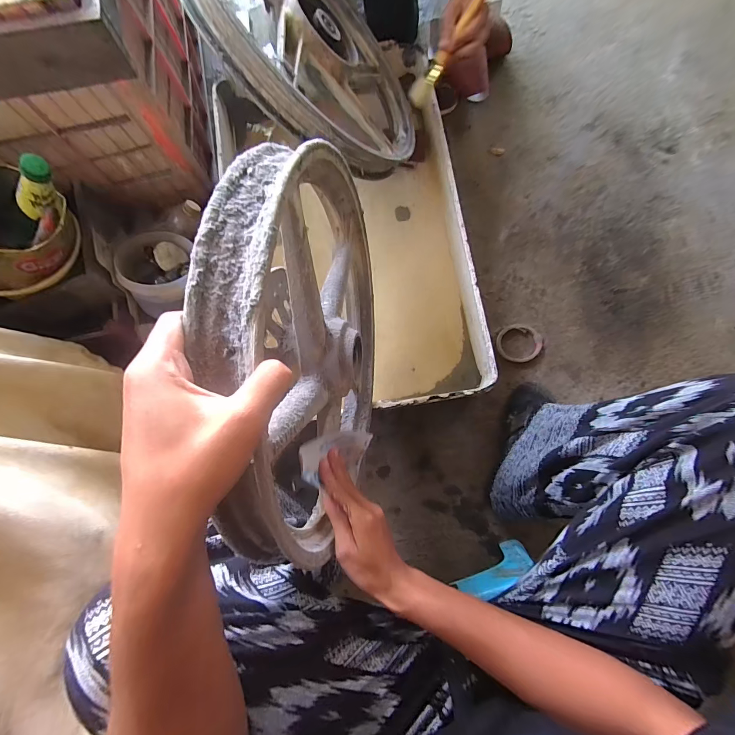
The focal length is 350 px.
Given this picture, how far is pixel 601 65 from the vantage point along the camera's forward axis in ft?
2.749

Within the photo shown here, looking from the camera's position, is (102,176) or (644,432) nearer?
(644,432)

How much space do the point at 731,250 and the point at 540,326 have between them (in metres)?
0.448

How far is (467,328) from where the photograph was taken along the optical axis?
72.6cm

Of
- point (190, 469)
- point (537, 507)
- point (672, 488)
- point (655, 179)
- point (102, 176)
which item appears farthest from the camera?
point (655, 179)

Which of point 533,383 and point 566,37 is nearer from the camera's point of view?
point 533,383

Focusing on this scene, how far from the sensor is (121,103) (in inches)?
22.80

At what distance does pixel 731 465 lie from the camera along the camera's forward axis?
29.3 centimetres

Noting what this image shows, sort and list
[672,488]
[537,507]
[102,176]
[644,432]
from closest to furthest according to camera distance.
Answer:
[672,488]
[644,432]
[537,507]
[102,176]

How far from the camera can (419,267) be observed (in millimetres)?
787

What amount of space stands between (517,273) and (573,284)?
0.396ft

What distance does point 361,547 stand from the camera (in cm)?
37.9

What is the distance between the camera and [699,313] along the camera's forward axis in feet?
2.482

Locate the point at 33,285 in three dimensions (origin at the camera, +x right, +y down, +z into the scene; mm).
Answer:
(-579, -141, 602)

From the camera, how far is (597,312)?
751 millimetres

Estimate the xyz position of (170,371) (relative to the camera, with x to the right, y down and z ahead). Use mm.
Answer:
(-110, 2, 194)

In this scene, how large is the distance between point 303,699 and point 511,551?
0.475m

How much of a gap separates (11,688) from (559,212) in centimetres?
113.4

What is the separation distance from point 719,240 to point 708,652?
2.748 feet

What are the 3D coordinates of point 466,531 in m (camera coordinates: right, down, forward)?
(0.201, 0.333, 0.706)

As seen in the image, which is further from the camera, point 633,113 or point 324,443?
point 633,113

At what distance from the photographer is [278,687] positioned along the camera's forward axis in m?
0.297

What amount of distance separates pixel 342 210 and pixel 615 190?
2.381 feet
